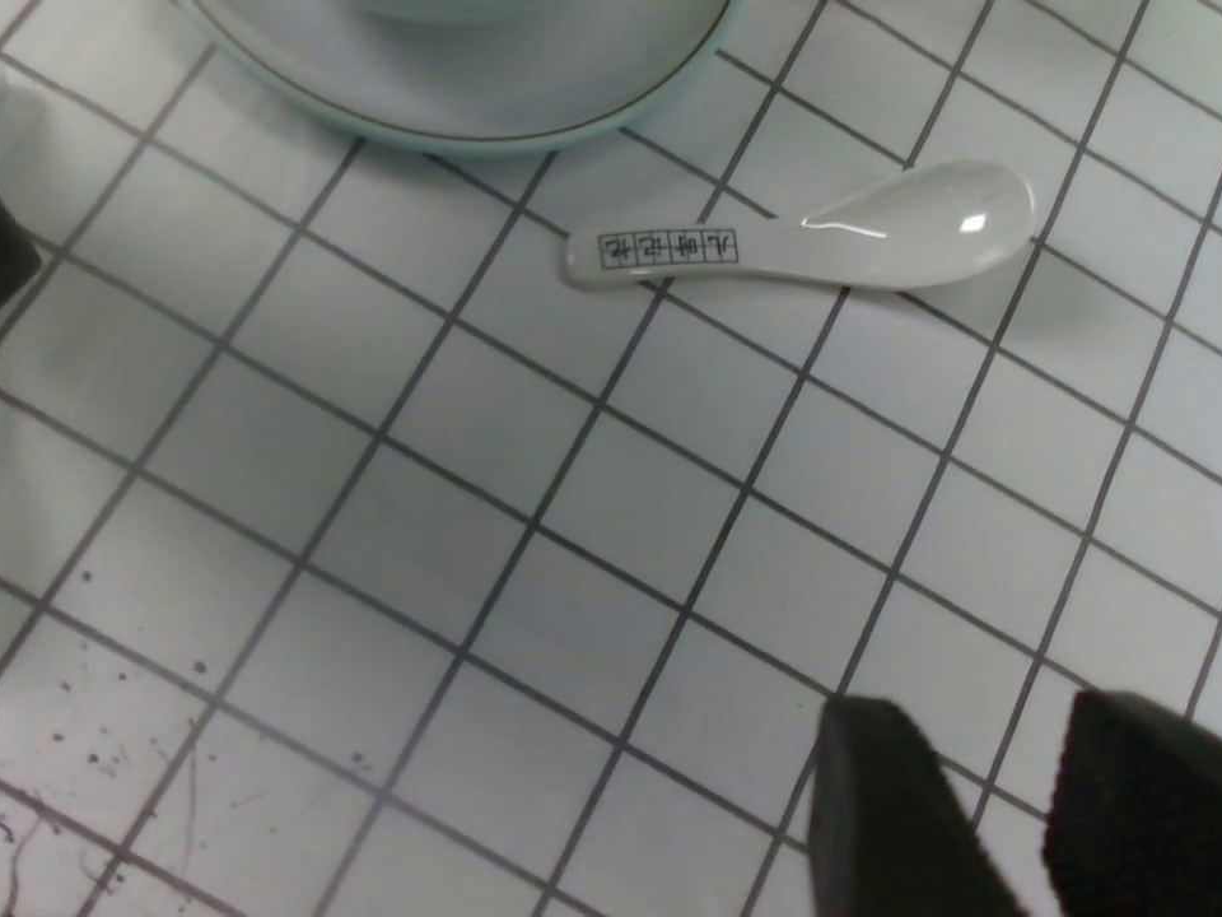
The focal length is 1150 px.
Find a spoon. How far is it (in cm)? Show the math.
Pixel: (932, 227)
Opposite edges: (609, 285), (1033, 207)
Size in the image = √((1033 - 609)² + (285 - 207)²) = 431 px
Real size ≈ 12.3 cm
Depth = focal length × real size / size in the image = 1150 × 12.3 / 431 = 32.8 cm
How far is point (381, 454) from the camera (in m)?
0.311
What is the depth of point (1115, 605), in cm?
34.1
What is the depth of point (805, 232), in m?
0.342
